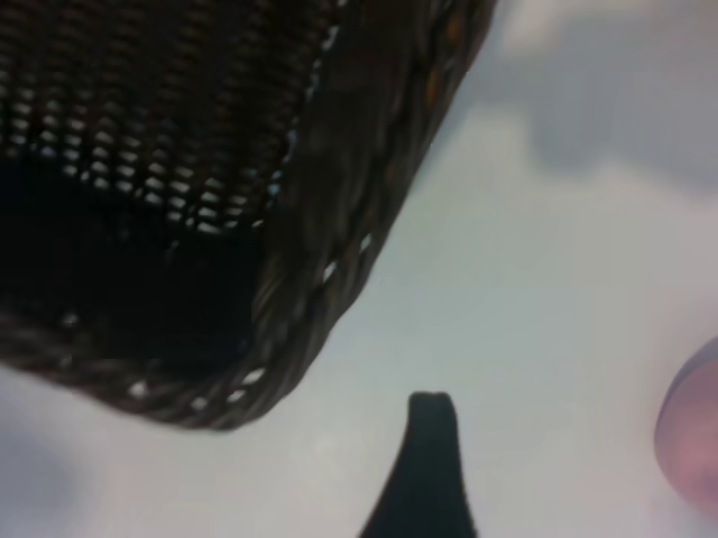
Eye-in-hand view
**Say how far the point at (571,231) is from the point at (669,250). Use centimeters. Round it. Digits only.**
4

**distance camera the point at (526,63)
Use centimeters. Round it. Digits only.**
24

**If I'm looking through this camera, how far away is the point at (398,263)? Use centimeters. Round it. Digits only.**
25

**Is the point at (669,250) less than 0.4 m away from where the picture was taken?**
Yes

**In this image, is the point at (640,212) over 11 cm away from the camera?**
Yes

